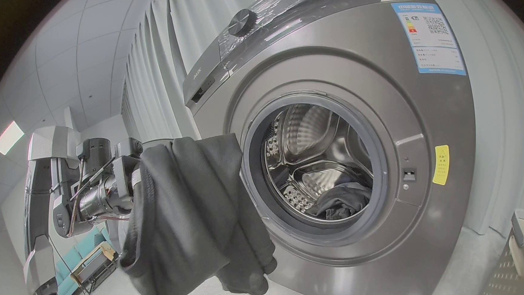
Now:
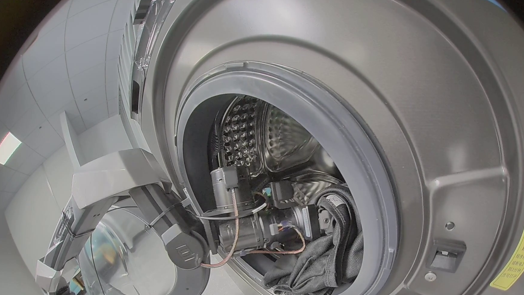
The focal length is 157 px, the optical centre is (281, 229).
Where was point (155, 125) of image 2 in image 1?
[225, 111]
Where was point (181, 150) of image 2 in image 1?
[254, 131]
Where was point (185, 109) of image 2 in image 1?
[272, 105]
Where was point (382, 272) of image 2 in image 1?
[383, 189]
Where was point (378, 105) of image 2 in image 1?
[377, 119]
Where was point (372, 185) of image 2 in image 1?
[375, 147]
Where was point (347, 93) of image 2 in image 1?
[367, 114]
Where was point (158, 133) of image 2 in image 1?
[225, 118]
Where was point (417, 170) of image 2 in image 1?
[390, 140]
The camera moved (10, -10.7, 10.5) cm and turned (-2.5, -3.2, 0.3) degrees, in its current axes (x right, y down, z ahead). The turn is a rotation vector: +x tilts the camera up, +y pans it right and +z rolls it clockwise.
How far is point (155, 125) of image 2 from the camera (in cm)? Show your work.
Match in image 1: (225, 111)
Lens distortion: too large to triangulate
Estimated depth ≈ 18.9 cm
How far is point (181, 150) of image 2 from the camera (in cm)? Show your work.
Match in image 1: (254, 131)
Lens distortion: too large to triangulate
Estimated depth ≈ 18.4 cm
